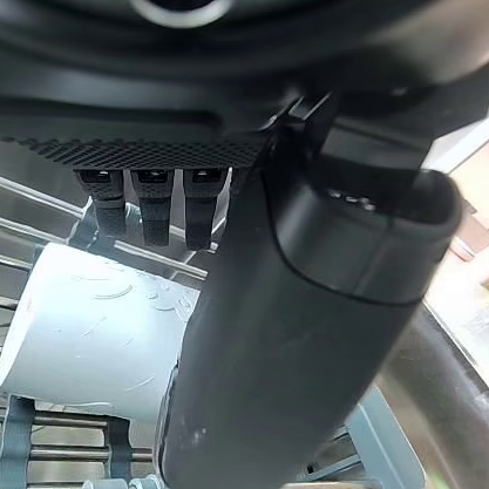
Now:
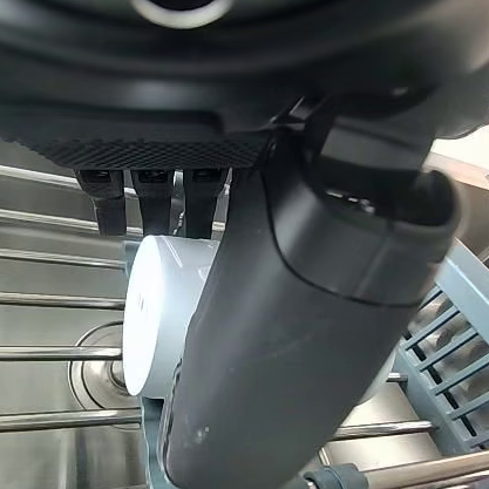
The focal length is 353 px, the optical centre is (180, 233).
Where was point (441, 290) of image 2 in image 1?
hidden
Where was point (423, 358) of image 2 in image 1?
hidden
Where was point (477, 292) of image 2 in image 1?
hidden
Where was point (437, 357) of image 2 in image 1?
hidden
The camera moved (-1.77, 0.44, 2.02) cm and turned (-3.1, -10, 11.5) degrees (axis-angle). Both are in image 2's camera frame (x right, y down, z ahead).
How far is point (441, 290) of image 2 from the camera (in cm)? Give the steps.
Same point in image 1: hidden, so can't triangulate
Depth: about 22.5 cm
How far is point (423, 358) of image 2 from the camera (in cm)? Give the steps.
Same point in image 1: hidden, so can't triangulate
Depth: about 23.7 cm
